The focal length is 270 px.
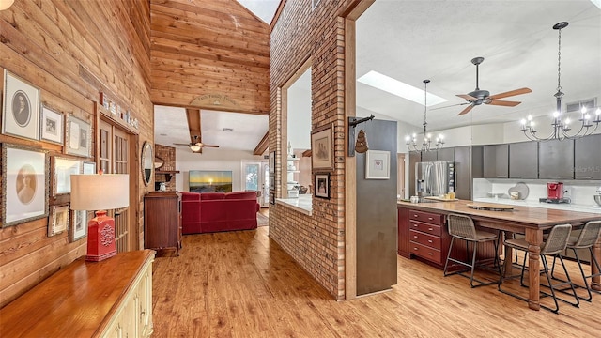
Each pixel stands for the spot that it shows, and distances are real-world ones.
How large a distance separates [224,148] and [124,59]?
25.5ft

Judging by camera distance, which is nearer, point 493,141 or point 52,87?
point 52,87

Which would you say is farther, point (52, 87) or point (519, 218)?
point (519, 218)

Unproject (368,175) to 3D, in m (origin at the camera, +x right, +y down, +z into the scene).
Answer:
(0.75, 0.07, 2.93)

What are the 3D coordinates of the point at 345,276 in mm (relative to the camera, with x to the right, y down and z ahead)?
(468, 1129, 2811)

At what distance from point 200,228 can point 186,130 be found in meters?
3.32

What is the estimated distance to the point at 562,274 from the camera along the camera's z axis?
349cm

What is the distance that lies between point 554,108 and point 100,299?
7.26 meters

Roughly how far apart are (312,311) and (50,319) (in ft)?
6.64

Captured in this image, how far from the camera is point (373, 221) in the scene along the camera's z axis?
117 inches

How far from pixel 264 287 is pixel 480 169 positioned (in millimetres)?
5858

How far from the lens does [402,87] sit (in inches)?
247

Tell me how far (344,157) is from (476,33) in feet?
9.17

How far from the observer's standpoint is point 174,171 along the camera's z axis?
10.4 meters

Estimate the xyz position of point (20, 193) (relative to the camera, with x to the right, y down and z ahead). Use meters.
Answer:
(-1.41, 0.13, 1.35)

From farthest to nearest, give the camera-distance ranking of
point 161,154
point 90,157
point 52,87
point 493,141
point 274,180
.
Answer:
point 161,154 → point 493,141 → point 274,180 → point 90,157 → point 52,87

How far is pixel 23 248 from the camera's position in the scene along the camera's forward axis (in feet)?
4.50

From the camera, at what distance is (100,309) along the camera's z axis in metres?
1.18

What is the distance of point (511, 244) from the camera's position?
303cm

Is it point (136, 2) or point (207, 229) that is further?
point (207, 229)

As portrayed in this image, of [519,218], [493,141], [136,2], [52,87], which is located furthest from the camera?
[493,141]

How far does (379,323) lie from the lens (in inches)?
93.5

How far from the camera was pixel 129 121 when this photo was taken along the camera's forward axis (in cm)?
348
